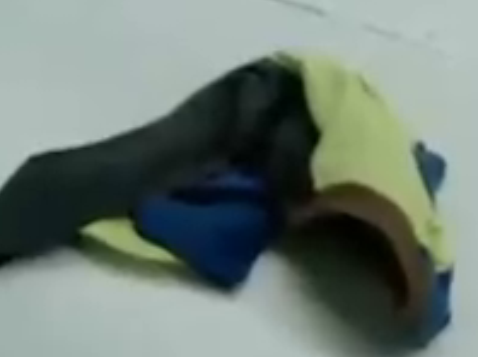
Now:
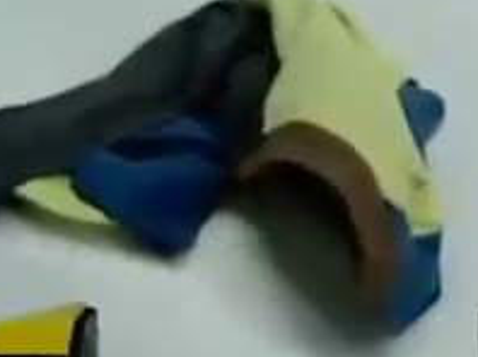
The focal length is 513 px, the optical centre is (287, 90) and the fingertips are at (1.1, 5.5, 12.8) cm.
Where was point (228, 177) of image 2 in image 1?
[275, 222]
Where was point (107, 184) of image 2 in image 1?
[170, 227]
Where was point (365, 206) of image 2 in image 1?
[407, 250]
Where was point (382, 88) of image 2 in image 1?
[409, 154]
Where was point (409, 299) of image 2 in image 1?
[431, 323]
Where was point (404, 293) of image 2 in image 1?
[429, 318]
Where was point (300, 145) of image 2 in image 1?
[351, 201]
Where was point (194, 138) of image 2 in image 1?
[244, 189]
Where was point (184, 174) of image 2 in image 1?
[238, 220]
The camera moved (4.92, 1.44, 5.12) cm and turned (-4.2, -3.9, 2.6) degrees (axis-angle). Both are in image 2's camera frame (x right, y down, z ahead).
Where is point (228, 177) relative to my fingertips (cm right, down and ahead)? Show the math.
Match in image 1: (275, 222)
Lens distortion: small
Without the rotation = (275, 222) rotated by (4.2, 3.9, -2.6) degrees = (315, 182)
Parallax in x = 315 - 228 = 87 px
Pixels from centre = 315 - 287 = 28 px
Depth = (focal length * move right - pixels from centre * move ahead) / parallax = (513 * 4.92 - 28 * 5.12) / 87 = (2523.96 - 143.36) / 87 = 2380.6 / 87 = 27.4 cm
Right of the camera = (x - centre x) * depth / focal length = (228 - 287) * 27.4 / 513 = -3.2 cm
Down from the camera = (y - centre y) * depth / focal length = (177 - 90) * 27.4 / 513 = 4.6 cm
From the fingertips = (right, down, depth) - fingertips = (-3.2, 4.6, 27.4) - (1.1, 5.5, 12.8) = (-4.3, -0.9, 14.6) cm
Between the fingers? no
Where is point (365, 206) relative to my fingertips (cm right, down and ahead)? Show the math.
Match in image 1: (407, 250)
Lens distortion: too large to triangulate
Estimated depth: about 18.4 cm
Right of the camera: about 2.9 cm
Down from the camera: about 4.3 cm
From the fingertips = (right, down, depth) - fingertips = (2.9, 4.3, 18.4) - (1.1, 5.5, 12.8) = (1.8, -1.2, 5.6) cm
Between the fingers? no
